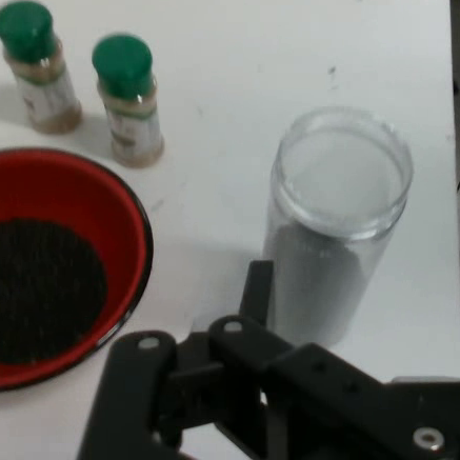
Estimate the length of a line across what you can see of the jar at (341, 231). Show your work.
Real span ≈ 6.1 cm
Opposite edges: (269, 207), (387, 247)
Span in pixels = sqrt((387 - 269)^2 + (247 - 207)^2) = 125 px
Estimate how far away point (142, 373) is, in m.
0.12
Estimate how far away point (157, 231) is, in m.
0.45
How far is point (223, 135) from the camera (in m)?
0.50
